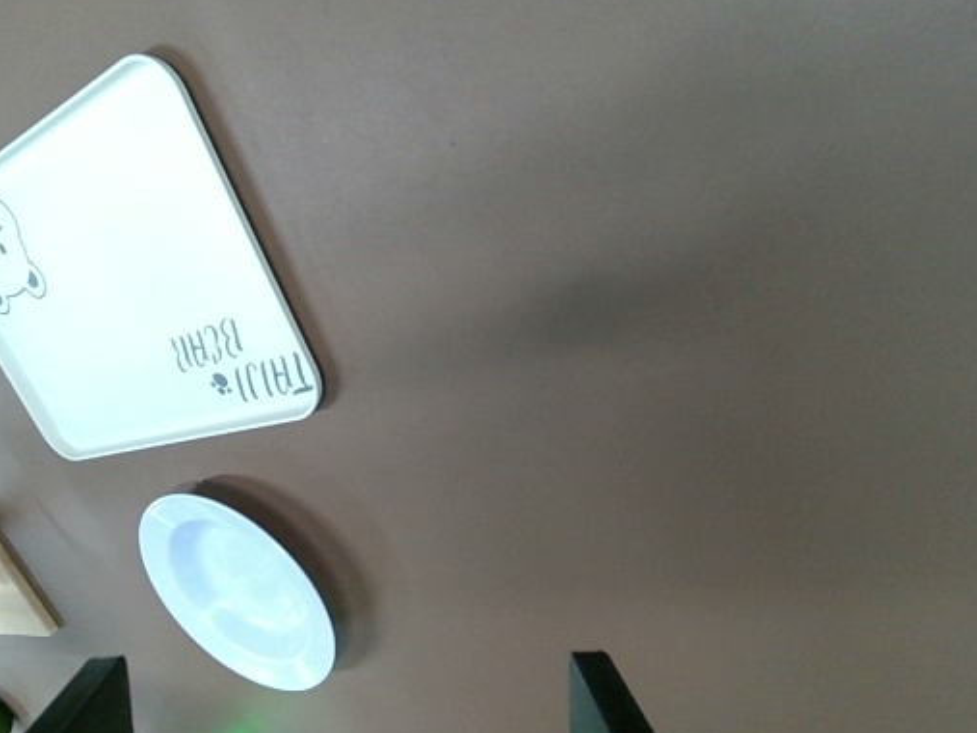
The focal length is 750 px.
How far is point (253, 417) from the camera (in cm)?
58.7
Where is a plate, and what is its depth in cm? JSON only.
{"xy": [224, 577], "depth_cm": 70.7}
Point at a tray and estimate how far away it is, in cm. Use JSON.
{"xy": [99, 253], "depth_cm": 58.6}
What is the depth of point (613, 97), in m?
0.353
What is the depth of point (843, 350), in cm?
35.4
